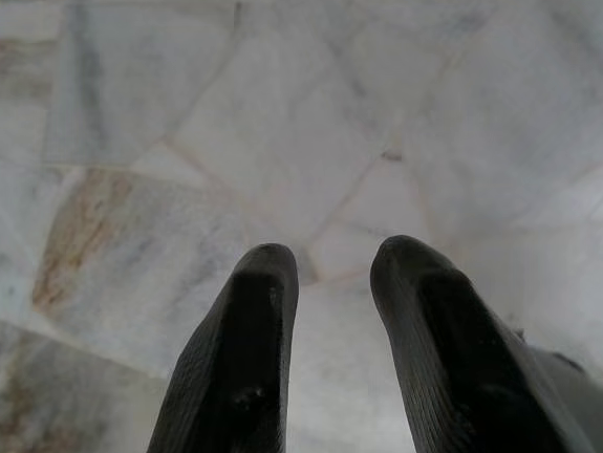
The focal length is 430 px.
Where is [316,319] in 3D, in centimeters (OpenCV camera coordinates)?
(2.4, 15.0, 68.6)

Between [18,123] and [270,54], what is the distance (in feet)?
1.708

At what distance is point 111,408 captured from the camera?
0.726 meters

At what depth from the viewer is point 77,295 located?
2.499ft

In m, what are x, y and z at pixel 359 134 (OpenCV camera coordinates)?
(0.096, -0.151, 0.705)

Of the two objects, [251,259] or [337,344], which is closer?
[251,259]

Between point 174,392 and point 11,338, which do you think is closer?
point 174,392

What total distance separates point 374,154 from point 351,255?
16.9 centimetres

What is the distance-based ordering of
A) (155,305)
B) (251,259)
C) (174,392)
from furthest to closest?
(155,305) > (251,259) > (174,392)

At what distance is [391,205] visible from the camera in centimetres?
68.5

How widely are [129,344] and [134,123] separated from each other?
0.401m

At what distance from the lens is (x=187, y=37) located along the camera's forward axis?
803mm

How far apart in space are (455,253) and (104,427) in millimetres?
655

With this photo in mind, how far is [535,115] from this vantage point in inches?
26.42

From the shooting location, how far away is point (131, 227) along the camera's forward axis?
0.757 meters

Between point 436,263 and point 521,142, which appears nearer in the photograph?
point 436,263

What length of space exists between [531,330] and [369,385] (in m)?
0.259

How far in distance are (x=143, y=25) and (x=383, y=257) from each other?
2.918 ft

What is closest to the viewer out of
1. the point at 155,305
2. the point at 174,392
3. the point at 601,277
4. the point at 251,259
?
the point at 174,392

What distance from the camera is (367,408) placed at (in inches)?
26.05

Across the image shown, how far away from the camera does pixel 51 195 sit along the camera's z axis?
0.803 meters

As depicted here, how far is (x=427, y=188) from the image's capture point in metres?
0.680

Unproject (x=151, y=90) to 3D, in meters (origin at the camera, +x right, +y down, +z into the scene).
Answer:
(-0.282, -0.255, 0.801)
